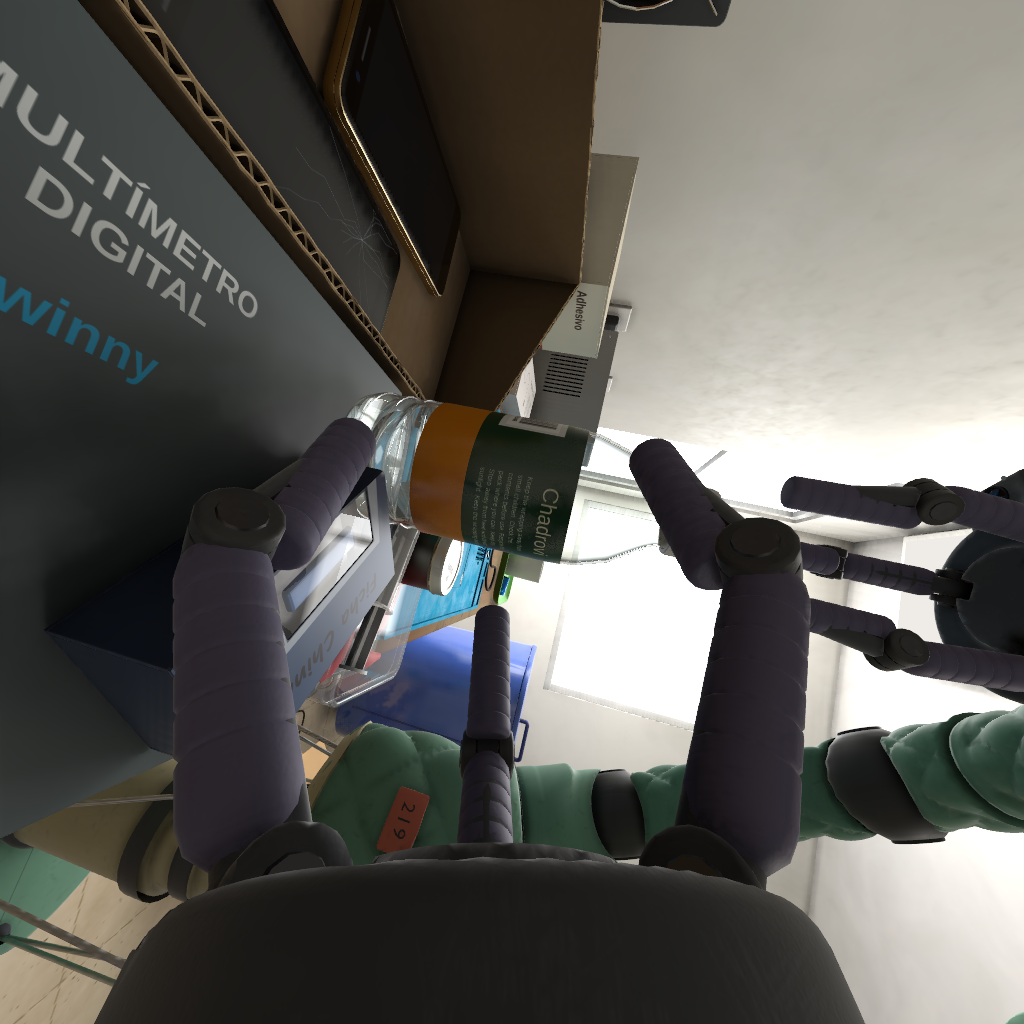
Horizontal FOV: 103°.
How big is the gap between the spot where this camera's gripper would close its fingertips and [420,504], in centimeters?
3.9

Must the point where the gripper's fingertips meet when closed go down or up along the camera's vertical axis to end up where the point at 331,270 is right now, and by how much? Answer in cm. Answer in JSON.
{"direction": "up", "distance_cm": 8.6}

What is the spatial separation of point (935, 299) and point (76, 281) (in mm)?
1063

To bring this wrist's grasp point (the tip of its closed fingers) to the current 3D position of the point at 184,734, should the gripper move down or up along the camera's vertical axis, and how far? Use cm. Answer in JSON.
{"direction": "down", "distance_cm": 2.4}

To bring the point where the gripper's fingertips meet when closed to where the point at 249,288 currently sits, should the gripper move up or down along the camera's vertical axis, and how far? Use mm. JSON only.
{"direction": "up", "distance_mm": 64}

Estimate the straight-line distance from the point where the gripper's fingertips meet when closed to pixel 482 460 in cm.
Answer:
2.8

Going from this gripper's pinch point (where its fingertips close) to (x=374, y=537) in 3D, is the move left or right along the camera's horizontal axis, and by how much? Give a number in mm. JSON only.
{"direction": "left", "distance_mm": 45}

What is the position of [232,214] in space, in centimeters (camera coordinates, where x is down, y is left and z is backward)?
(-7.3, 6.9, -9.9)

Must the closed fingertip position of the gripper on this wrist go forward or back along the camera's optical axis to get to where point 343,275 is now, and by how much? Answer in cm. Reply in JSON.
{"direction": "forward", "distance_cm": 6.3}

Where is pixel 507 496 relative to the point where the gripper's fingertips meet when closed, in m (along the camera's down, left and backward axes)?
(-0.010, -0.002, -0.014)

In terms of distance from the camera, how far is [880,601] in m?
2.05

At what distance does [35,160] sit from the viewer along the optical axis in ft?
0.21

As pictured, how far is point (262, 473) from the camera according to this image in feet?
0.42

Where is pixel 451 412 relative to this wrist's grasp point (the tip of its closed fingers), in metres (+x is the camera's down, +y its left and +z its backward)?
(-0.043, 0.020, -0.027)

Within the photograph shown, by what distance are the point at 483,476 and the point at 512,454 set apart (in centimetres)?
1.3

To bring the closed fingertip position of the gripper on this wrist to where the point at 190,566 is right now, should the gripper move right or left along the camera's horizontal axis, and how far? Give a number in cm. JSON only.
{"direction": "left", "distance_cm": 4.6}

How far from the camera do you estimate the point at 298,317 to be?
0.13m

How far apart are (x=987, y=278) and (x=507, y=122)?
33.70 inches

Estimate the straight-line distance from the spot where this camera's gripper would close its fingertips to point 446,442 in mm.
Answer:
40

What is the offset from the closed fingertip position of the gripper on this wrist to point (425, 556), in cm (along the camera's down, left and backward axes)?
(2.2, 4.7, -10.8)
